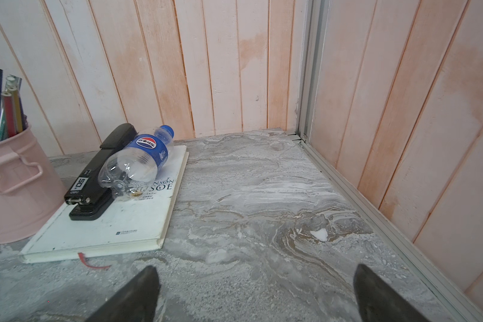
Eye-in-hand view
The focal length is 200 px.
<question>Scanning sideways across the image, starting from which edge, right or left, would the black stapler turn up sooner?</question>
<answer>left</answer>
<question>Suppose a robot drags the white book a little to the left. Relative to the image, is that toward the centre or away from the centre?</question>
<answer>away from the centre</answer>
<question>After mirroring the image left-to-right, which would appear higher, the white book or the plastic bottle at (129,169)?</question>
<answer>the plastic bottle</answer>
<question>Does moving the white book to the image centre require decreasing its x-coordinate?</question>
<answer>no</answer>
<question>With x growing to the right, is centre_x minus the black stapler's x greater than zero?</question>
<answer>yes</answer>
